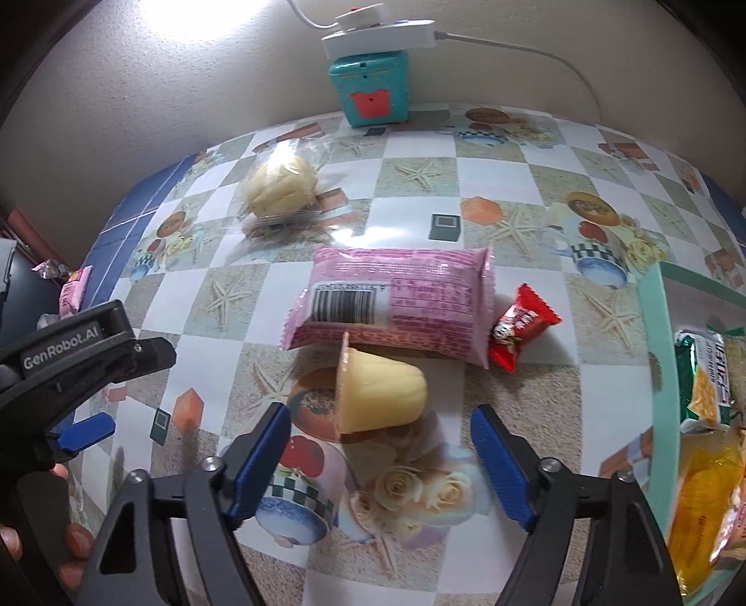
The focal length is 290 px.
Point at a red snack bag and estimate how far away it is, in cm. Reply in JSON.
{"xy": [529, 316], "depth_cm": 12.9}
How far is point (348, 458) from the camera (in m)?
0.13
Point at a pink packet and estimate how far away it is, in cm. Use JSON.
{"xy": [428, 299], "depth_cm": 12.2}
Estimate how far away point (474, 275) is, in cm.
12.8
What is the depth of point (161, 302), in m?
0.20
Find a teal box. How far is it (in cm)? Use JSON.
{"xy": [371, 85], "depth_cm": 21.6}
